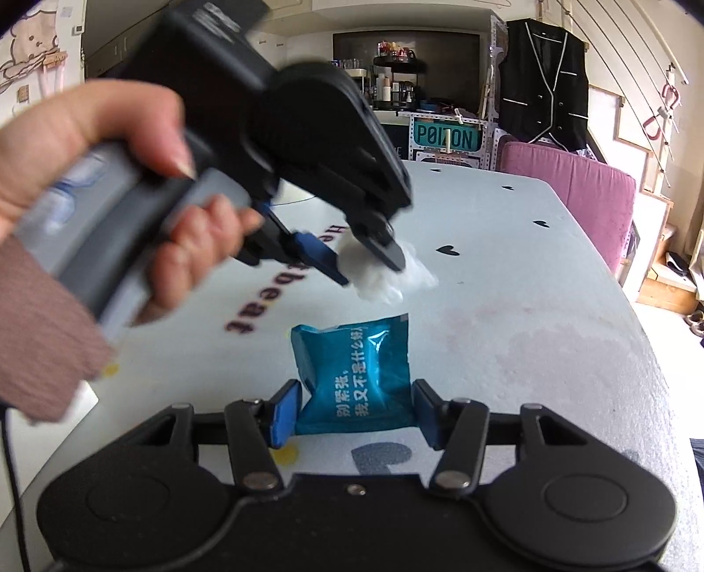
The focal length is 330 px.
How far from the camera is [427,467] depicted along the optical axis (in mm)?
145

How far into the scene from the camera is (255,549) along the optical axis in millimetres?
42

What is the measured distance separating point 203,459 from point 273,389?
61 mm

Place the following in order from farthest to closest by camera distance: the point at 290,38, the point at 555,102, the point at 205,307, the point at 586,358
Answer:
1. the point at 290,38
2. the point at 555,102
3. the point at 205,307
4. the point at 586,358

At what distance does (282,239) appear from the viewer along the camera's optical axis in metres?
0.188

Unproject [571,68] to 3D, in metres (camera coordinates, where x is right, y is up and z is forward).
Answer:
(0.997, 1.103, 0.976)

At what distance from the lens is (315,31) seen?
63.64 inches

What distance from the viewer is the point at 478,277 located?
0.966 ft

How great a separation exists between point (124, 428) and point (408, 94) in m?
1.862

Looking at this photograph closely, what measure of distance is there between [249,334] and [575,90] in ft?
5.580

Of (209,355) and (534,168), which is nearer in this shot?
(209,355)

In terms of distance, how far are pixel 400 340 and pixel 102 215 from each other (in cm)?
12.7

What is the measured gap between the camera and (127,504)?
4.3 centimetres

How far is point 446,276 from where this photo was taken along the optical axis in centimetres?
29.7

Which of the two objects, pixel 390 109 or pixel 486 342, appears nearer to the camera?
pixel 486 342

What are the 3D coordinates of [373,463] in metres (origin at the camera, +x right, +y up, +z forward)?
(0.008, -0.078, 0.148)

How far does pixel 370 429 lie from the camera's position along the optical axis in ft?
0.439

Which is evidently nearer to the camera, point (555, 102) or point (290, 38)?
point (555, 102)

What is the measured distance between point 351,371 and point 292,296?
14.4 cm

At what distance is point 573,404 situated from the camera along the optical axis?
6.63 inches

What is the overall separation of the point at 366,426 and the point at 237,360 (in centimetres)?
11.4

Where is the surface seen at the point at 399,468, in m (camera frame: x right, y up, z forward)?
(0.020, -0.080, 0.145)

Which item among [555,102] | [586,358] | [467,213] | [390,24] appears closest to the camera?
[586,358]
